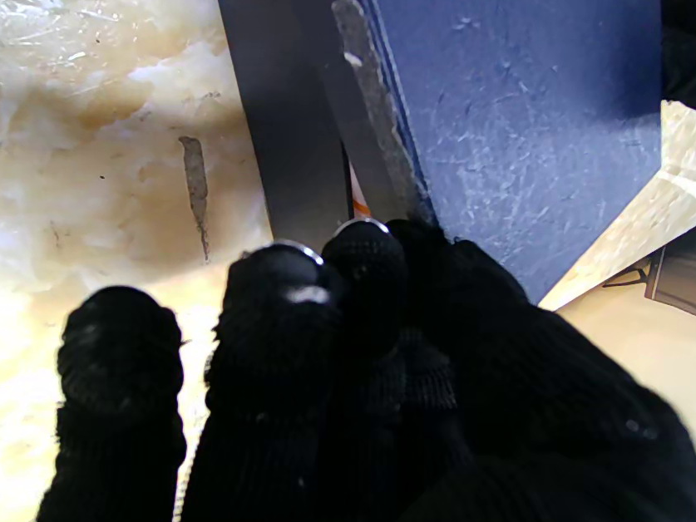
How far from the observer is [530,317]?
7.6 cm

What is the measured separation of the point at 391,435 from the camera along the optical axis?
94mm

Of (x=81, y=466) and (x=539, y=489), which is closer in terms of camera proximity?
(x=539, y=489)

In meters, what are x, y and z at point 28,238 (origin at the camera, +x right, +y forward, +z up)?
(-0.124, 0.176, 0.009)

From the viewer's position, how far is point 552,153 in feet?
0.437

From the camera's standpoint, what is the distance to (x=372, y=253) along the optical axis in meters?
0.088

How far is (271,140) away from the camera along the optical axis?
0.667 feet

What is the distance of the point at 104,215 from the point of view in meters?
0.188

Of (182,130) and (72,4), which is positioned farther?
(182,130)

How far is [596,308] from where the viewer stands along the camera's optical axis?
22.87 inches

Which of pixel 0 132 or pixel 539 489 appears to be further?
pixel 0 132

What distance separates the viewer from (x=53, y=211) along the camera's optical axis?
177 mm

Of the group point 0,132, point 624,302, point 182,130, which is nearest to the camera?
point 0,132

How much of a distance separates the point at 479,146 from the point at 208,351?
200 millimetres

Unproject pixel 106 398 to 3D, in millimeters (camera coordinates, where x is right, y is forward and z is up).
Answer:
(-39, 74, -22)

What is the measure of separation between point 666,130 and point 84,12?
0.543 m

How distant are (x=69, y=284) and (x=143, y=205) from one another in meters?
0.046

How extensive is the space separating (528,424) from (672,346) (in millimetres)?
565

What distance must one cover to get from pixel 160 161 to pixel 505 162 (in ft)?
0.462

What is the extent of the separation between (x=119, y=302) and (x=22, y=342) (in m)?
0.157

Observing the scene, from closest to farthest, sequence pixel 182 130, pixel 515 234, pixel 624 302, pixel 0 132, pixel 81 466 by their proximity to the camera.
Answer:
pixel 81 466 < pixel 515 234 < pixel 0 132 < pixel 182 130 < pixel 624 302

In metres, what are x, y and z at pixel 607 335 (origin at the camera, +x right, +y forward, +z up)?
(0.309, 0.538, -0.088)

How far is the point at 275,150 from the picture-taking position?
8.06 inches
